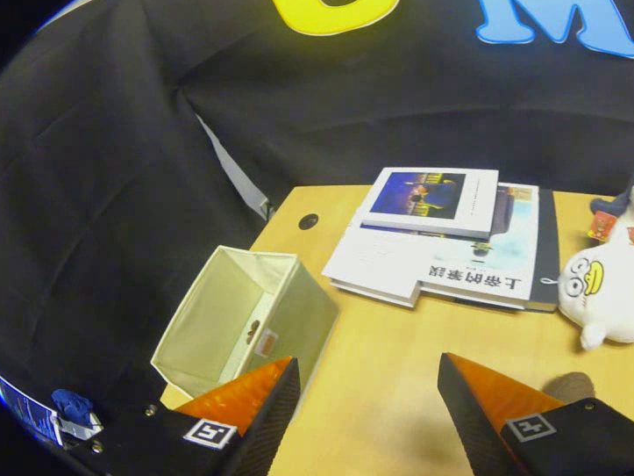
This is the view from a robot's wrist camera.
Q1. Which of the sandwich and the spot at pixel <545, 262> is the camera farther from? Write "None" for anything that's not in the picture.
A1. None

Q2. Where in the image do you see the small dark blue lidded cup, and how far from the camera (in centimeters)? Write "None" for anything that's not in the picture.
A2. None

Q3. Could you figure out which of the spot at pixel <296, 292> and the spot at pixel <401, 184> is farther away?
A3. spot at pixel <401, 184>

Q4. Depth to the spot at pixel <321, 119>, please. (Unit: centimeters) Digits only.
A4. 69.6

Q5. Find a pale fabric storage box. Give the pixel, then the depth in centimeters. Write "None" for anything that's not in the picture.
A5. <241, 320>, 56.5 centimeters

